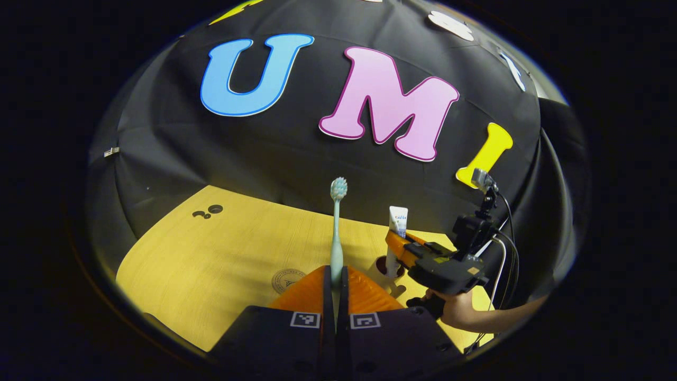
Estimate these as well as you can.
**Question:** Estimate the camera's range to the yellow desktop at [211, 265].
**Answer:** 28.5 cm

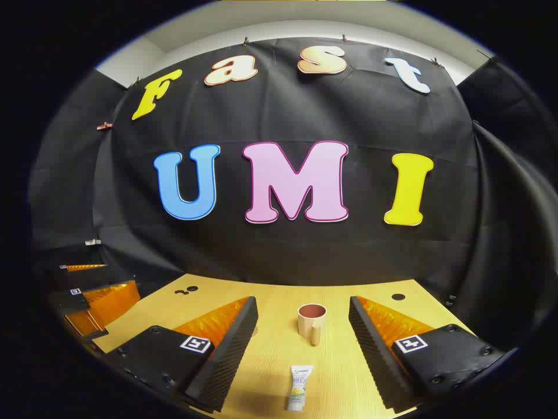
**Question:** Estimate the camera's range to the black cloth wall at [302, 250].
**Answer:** 68.2 cm

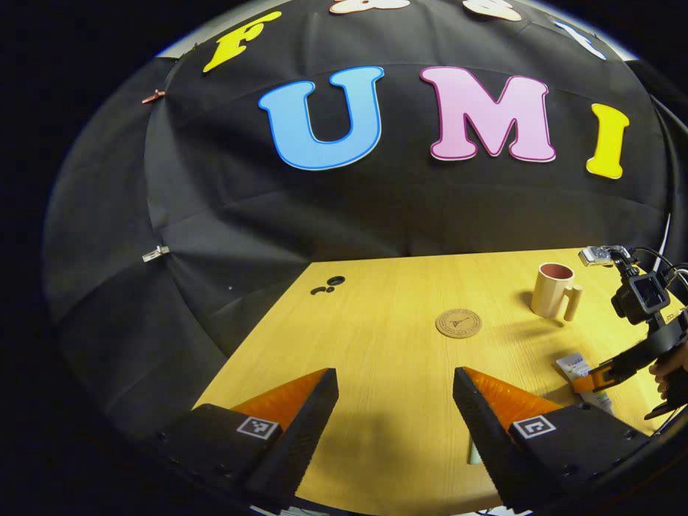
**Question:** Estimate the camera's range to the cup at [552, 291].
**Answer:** 29.9 cm

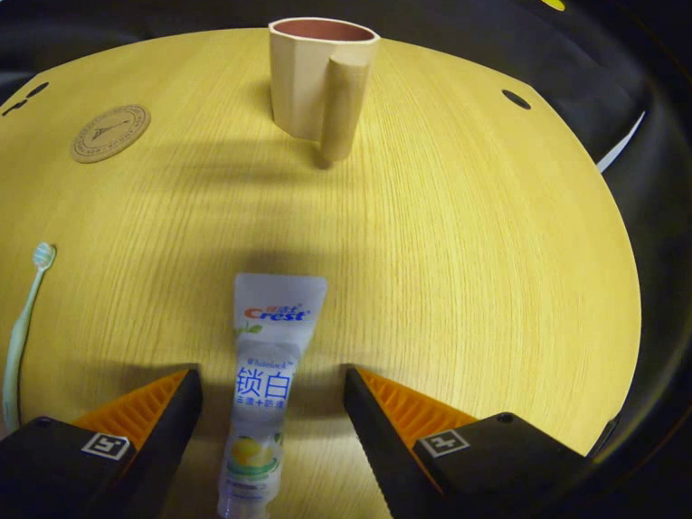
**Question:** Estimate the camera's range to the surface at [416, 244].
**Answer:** 19.5 cm

